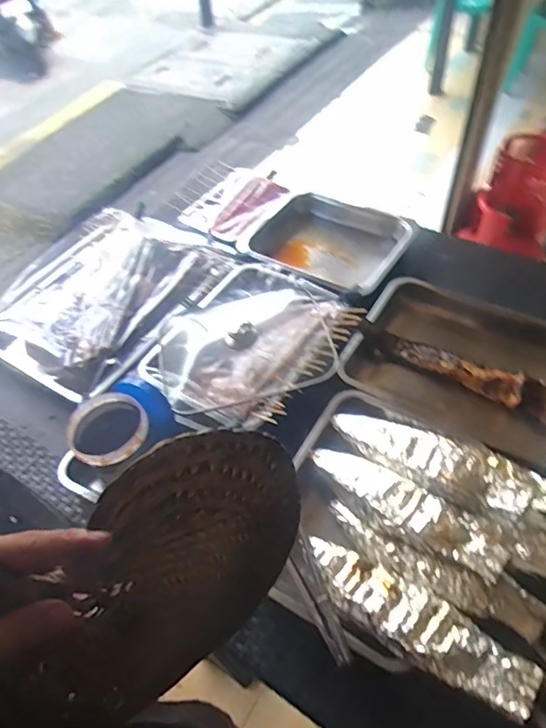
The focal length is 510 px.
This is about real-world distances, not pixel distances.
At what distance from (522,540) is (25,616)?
57.8 cm

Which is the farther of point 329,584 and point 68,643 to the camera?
point 329,584

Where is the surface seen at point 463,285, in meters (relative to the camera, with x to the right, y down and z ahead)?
(0.414, -0.171, 1.098)

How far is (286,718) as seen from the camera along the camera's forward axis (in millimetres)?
1212

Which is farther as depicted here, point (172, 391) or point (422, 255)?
point (422, 255)

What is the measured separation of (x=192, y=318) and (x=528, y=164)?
1407mm

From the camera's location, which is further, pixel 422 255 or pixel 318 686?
pixel 422 255

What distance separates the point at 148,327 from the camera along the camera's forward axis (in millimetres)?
996

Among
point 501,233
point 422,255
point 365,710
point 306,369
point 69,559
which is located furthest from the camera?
point 501,233

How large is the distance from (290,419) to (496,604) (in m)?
0.376

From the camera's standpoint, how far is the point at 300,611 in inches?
25.45

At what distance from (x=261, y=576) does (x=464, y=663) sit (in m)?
0.258

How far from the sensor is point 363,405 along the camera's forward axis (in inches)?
34.28

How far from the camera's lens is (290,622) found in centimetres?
70.3

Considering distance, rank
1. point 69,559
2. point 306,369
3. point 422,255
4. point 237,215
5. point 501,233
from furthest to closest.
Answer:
point 501,233
point 237,215
point 422,255
point 306,369
point 69,559

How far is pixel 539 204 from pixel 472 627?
1.556m

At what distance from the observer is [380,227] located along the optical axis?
127.7 cm

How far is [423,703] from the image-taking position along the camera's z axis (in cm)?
62.5

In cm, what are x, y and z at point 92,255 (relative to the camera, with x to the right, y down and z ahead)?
(-41.0, -24.7, 114.6)

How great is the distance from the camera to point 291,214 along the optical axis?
1.252 metres

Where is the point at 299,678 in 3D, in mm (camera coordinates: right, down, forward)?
(34, 396, 637)

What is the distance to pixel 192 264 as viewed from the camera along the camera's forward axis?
109.7 cm

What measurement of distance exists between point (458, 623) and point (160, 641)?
0.349m
